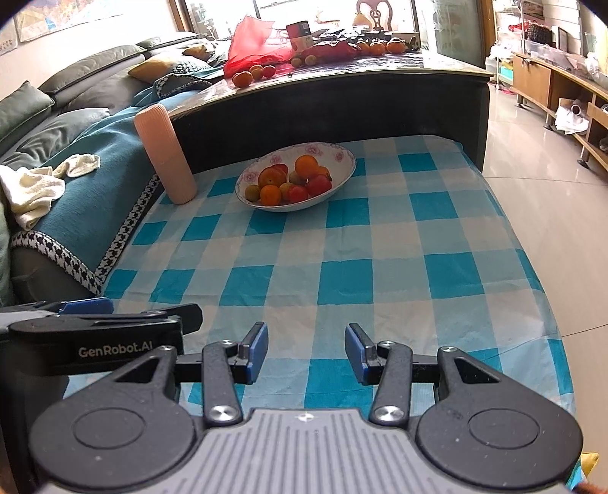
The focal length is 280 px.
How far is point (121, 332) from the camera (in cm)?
10.5
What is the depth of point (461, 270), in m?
0.26
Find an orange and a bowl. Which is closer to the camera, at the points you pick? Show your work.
Orange: at (307, 165), depth ≈ 37.1 cm
Bowl: at (336, 158), depth ≈ 43.1 cm
Depths: 37.1 < 43.1
Closer to the camera: orange
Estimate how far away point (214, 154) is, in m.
0.53
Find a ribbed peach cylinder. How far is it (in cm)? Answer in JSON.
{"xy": [152, 124], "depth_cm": 36.8}
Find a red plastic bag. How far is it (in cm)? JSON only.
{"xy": [258, 43], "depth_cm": 67.7}
